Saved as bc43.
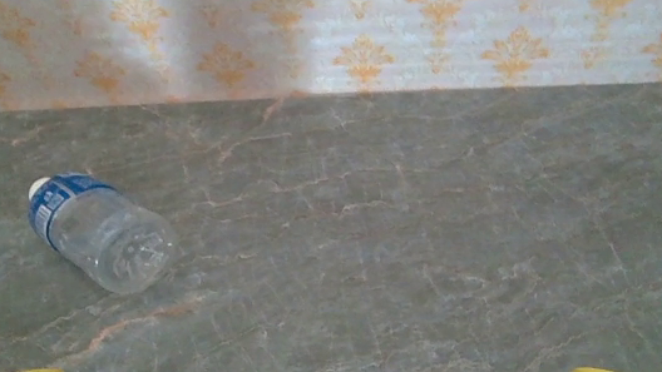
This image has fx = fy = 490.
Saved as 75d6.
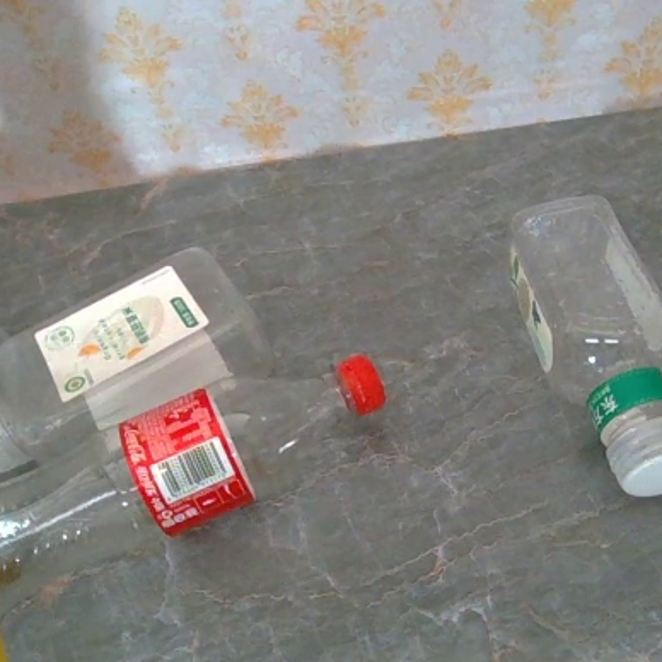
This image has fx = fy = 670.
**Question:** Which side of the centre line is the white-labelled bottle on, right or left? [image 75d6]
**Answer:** Right

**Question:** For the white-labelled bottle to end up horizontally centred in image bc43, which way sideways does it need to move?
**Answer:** Right

